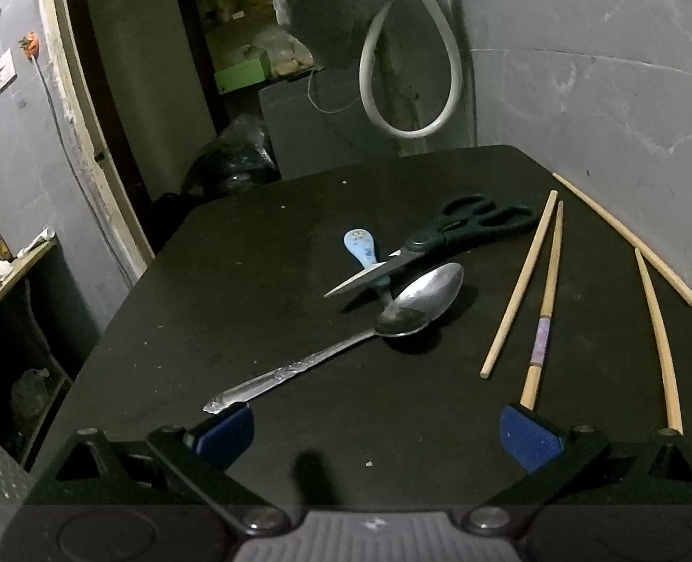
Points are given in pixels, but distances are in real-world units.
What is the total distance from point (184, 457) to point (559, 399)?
16.4 cm

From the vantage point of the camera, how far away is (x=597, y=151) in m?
0.277

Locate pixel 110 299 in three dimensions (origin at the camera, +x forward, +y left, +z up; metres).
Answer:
(0.953, 0.674, -0.038)

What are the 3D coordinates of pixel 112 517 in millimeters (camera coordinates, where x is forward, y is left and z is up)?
(48, 42, -39)

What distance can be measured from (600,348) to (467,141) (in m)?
0.617

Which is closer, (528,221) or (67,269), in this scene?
(528,221)

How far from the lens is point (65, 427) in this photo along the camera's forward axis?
8.97 inches

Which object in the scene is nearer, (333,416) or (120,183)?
(333,416)

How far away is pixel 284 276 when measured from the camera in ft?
1.047

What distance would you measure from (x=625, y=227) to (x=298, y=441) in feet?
0.949

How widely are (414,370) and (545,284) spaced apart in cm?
11.0

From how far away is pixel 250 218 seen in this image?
464 mm

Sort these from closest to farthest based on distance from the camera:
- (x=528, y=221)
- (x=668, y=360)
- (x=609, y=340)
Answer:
(x=668, y=360) < (x=609, y=340) < (x=528, y=221)

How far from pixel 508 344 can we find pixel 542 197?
20.5 centimetres

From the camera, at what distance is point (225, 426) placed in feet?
0.348

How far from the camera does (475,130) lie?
0.671 m

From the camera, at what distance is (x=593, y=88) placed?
251 mm

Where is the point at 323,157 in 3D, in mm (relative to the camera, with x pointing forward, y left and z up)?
(1113, 69, 369)

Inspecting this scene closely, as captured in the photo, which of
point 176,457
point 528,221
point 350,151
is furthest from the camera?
point 350,151

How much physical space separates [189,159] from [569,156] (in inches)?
76.06

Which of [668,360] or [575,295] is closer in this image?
[668,360]

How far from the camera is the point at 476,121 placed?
2.120 ft

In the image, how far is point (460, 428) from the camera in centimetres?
16.2
